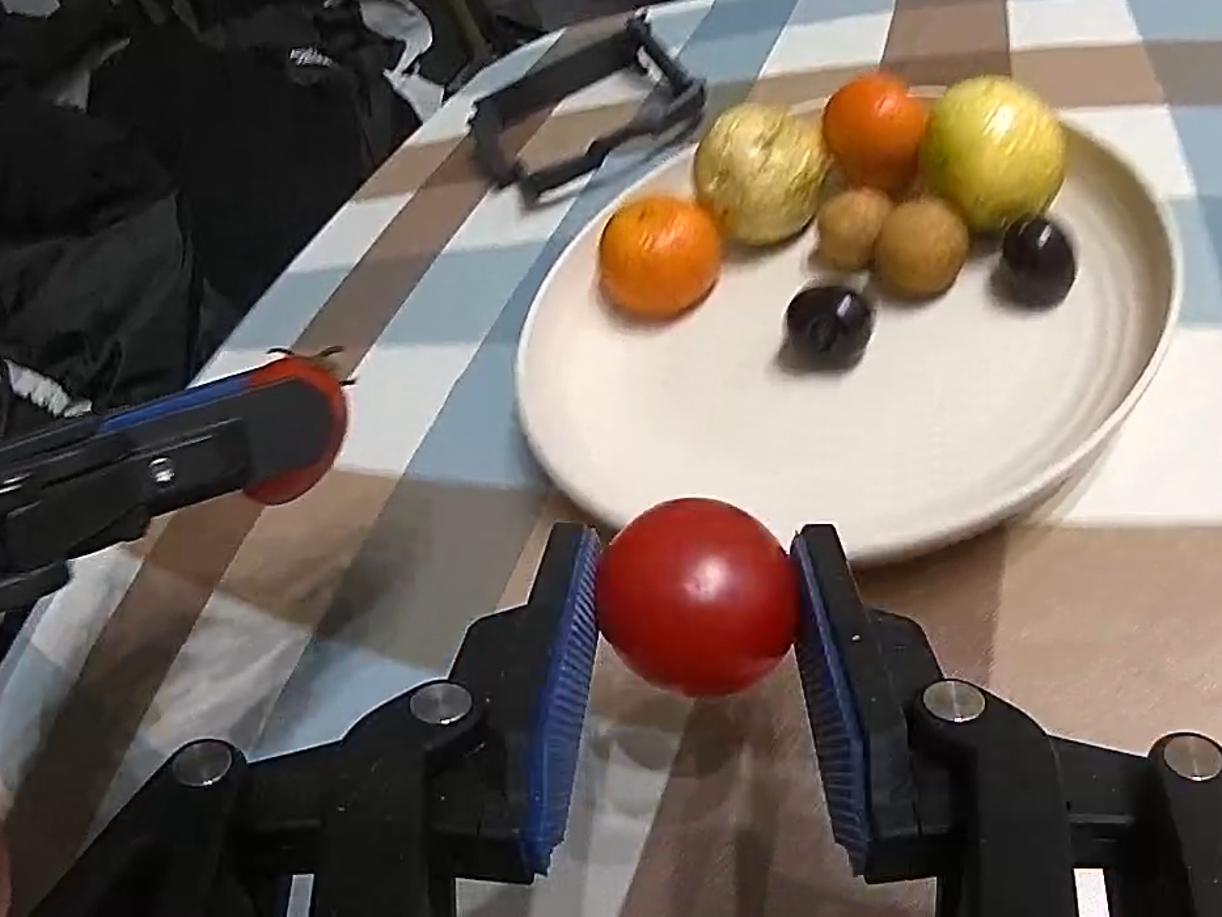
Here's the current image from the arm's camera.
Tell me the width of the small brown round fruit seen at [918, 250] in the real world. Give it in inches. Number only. 1.0
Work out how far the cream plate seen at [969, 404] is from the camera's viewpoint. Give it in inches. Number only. 8.2
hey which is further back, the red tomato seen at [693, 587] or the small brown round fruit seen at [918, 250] small brown round fruit
